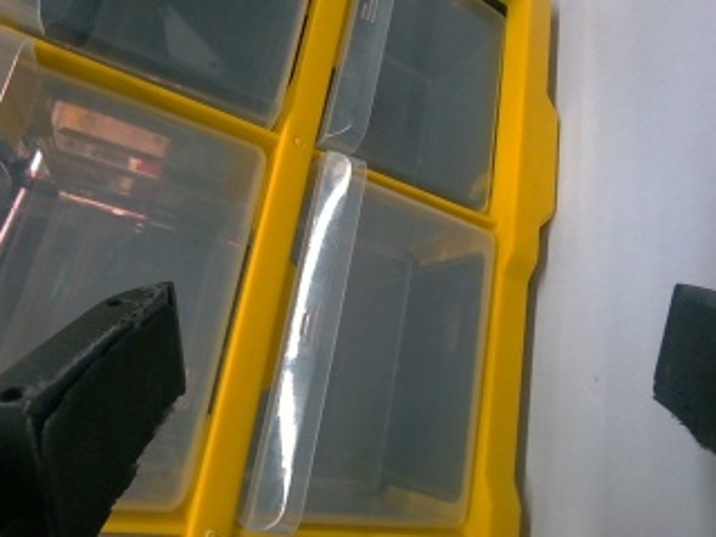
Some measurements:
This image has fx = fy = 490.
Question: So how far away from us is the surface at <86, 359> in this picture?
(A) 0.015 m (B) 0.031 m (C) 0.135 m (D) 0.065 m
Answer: (D) 0.065 m

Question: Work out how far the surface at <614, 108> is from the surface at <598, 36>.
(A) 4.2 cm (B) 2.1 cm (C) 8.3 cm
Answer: (A) 4.2 cm

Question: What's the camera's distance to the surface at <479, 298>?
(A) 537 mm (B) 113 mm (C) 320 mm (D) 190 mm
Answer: (D) 190 mm

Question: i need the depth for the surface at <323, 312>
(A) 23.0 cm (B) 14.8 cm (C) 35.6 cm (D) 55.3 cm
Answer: (B) 14.8 cm

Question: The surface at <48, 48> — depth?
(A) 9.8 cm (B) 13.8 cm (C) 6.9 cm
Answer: (B) 13.8 cm

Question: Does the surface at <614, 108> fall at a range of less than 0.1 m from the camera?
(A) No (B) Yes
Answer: (A) No

